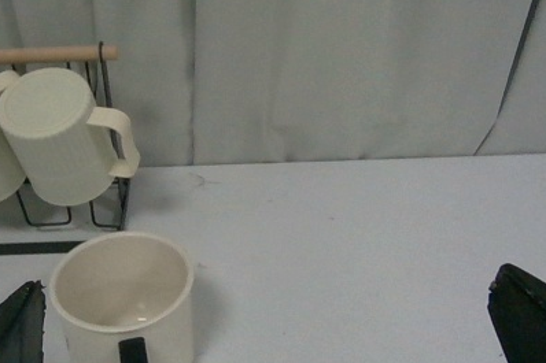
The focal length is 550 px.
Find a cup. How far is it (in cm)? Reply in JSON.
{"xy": [125, 313], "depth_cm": 44.1}
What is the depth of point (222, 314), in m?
0.443
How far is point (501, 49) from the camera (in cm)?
54.3
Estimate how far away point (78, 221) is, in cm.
53.9
